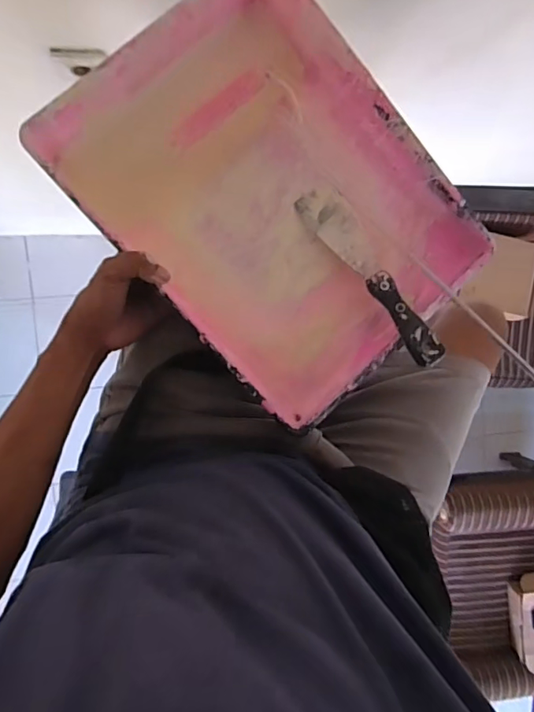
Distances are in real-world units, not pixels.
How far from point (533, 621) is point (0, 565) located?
2333 millimetres

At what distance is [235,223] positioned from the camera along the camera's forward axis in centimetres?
49.6

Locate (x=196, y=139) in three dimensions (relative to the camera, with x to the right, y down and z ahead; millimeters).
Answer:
(-66, -203, 482)

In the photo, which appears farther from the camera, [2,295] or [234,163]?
[2,295]

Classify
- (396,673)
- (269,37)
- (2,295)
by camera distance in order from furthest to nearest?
1. (2,295)
2. (269,37)
3. (396,673)

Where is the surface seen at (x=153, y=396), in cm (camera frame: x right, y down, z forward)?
(-10.3, 3.7, 46.0)

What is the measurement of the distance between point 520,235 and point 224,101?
1.654 metres

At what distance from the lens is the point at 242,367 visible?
1.603 feet

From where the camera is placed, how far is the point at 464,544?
209.3 centimetres

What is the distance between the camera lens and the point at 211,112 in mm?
477

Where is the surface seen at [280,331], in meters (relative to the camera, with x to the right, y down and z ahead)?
(0.014, -0.024, 0.501)

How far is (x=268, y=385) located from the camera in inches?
19.34

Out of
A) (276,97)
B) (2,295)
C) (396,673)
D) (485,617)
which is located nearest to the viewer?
(396,673)

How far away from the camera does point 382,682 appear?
11.62 inches

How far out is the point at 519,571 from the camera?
6.845 ft

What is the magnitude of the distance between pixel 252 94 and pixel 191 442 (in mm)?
328

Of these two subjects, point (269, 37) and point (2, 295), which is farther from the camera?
point (2, 295)

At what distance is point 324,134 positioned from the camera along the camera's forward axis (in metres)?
0.504

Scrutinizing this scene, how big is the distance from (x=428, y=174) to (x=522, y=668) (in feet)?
7.818

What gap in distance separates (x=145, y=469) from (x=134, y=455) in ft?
0.050

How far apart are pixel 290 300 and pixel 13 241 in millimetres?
2238

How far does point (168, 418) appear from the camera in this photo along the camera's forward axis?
1.500ft

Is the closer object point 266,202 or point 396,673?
point 396,673
